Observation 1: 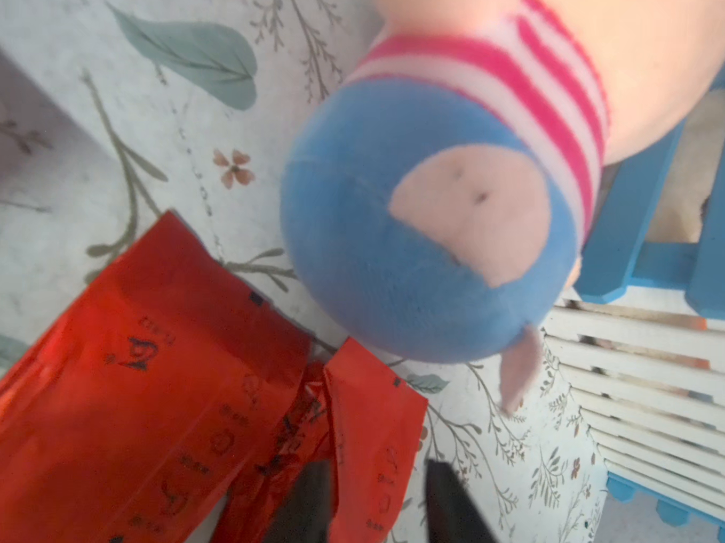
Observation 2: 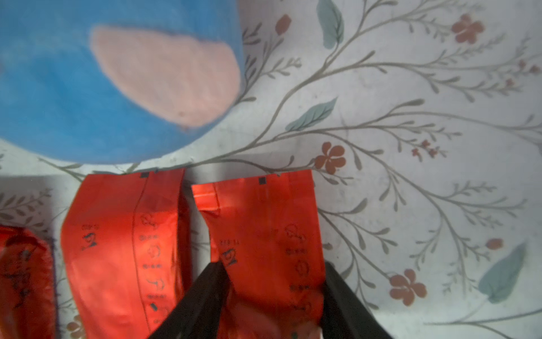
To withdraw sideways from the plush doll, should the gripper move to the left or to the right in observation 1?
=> Left
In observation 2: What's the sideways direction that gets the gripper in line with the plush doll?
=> Left
